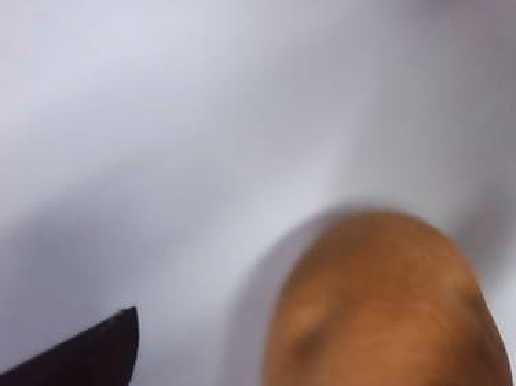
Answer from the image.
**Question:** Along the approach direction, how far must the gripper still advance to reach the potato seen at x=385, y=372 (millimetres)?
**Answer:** 13 mm

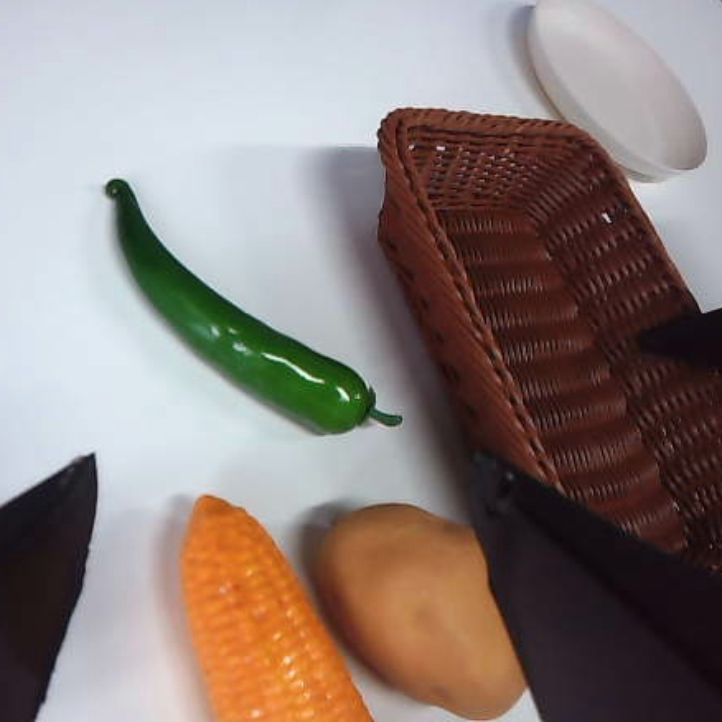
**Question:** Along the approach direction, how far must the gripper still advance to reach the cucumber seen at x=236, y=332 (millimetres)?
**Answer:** 188 mm

